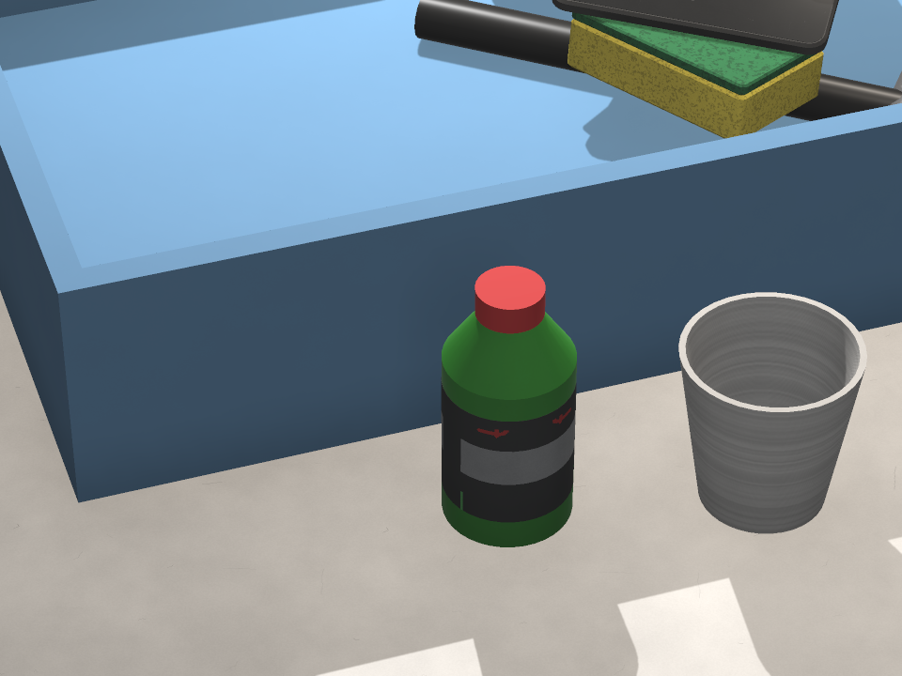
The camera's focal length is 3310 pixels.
The range from the camera to the cup @ (x=769, y=368) is 1.5 m.
In this photo, of the sponge @ (x=695, y=73) and the bottle @ (x=508, y=415), the more distant one is the sponge.
Going straight from the bottle @ (x=508, y=415) to the spot at (x=542, y=25) covers 0.4 m.
Between the spot at (x=574, y=216) and the spot at (x=542, y=25), the lens is nearest to the spot at (x=574, y=216).
